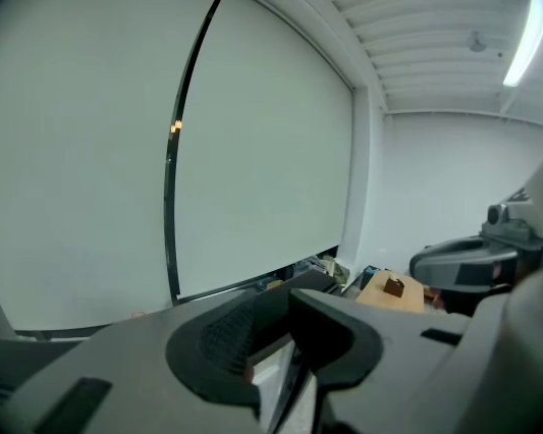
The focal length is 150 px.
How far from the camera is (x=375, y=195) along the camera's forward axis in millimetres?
1886

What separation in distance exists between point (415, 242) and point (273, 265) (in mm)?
2643

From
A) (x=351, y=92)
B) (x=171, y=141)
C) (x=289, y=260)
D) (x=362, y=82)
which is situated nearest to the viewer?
(x=171, y=141)

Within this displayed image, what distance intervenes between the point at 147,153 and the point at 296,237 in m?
1.045

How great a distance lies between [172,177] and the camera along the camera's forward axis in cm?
56.6

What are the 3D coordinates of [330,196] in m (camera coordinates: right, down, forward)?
(0.568, -0.200, 1.416)

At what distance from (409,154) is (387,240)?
154.8 cm

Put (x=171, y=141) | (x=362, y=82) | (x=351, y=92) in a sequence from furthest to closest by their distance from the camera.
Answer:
(x=351, y=92) > (x=362, y=82) > (x=171, y=141)

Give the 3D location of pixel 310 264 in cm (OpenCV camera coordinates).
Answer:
(31.1, 38.3, 119.4)

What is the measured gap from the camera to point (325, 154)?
4.116 feet

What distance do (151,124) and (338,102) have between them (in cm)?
169.4

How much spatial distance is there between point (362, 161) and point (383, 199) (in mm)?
1220

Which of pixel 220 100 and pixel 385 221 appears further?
pixel 385 221

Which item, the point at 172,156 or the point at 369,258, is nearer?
the point at 172,156

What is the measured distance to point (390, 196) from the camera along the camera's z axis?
2.253 m

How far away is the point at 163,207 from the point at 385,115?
11.047 ft

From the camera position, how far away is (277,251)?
1035mm

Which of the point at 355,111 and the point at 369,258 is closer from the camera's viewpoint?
the point at 355,111

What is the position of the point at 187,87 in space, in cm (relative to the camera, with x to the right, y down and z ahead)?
(-37.0, -57.1, 50.5)

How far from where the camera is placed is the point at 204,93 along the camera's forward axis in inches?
21.78

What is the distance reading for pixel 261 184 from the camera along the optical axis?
858 millimetres

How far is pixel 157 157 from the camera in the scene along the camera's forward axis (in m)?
0.520

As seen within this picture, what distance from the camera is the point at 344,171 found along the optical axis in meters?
1.574
